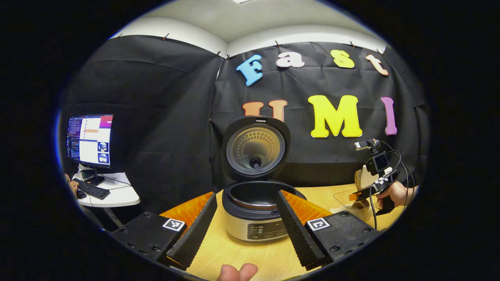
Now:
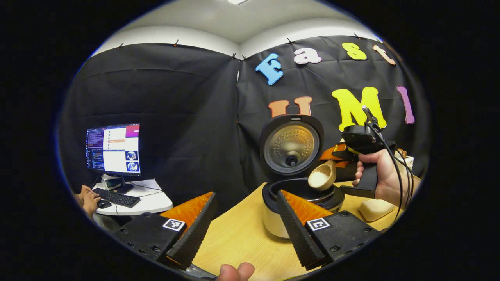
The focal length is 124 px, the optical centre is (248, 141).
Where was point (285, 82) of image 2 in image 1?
[262, 84]
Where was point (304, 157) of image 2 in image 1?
[269, 160]
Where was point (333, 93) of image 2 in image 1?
[309, 99]
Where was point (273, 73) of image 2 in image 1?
[252, 74]
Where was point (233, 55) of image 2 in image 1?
[218, 53]
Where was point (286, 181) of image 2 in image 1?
[249, 183]
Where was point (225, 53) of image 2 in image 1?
[210, 50]
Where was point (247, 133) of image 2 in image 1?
[218, 132]
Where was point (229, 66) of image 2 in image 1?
[211, 64]
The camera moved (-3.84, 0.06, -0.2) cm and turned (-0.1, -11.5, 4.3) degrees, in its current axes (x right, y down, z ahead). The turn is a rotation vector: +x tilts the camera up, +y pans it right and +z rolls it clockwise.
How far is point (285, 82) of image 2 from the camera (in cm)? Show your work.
In image 1: (262, 84)
Lens distortion: too large to triangulate
Depth by eye ≈ 79.4 cm
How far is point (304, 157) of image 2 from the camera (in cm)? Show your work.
In image 1: (269, 160)
Lens distortion: small
Without the rotation = (269, 160) rotated by (0.1, 11.5, -4.3) degrees = (297, 158)
Shift in x = 297 − 304 = -7 px, too small to triangulate
Depth by eye ≈ 40.4 cm
